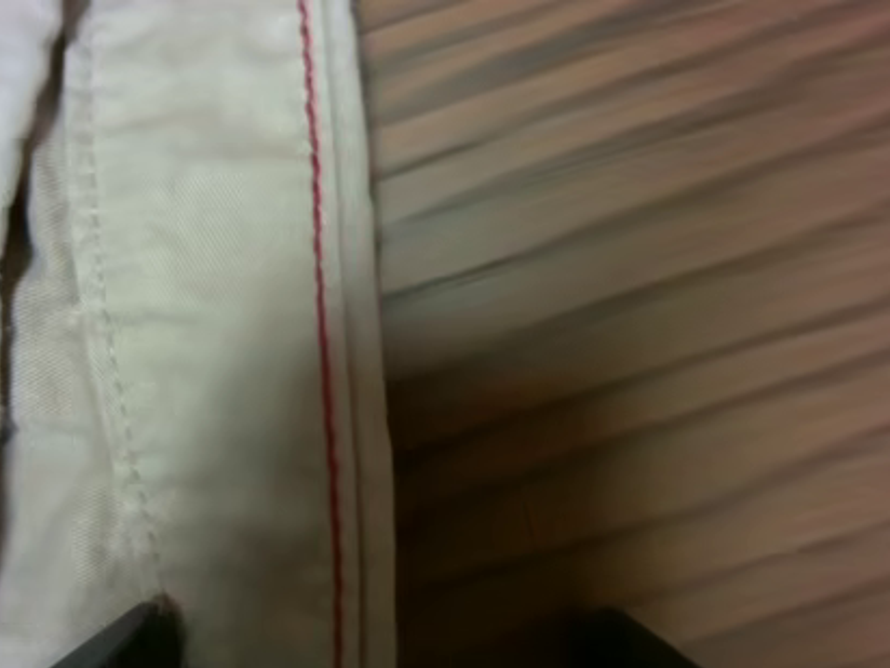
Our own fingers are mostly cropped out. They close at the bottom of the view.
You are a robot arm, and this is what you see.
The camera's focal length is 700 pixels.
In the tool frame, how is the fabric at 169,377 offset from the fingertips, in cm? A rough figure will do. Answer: 3 cm to the left, 3 cm up, 2 cm forward.
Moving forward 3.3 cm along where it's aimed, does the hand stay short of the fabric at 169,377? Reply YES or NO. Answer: NO.
